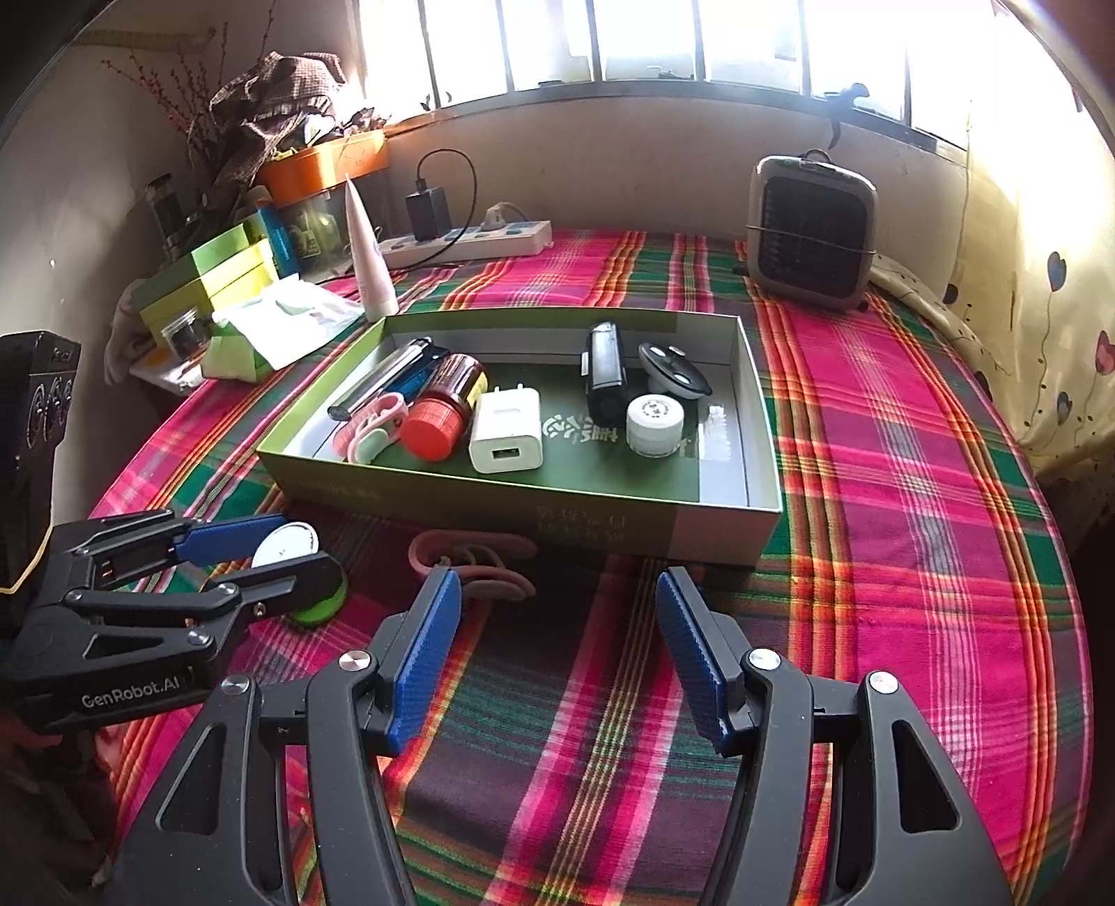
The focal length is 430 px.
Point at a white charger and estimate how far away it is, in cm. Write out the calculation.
Location: (505, 442)
Edge pixels: (472, 431), (541, 427)
Apparent size = √((541 - 472)² + (431 - 427)²) = 69 px
Actual size ≈ 3.2 cm
Depth = focal length · actual size / apparent size = 430 · 3.2 / 69 = 19.9 cm
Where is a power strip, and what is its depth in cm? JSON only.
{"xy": [516, 240], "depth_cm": 44.0}
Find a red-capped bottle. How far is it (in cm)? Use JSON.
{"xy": [439, 417], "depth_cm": 19.7}
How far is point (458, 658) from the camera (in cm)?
14.4
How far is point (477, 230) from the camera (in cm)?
48.3
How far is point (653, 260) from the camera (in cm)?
40.8
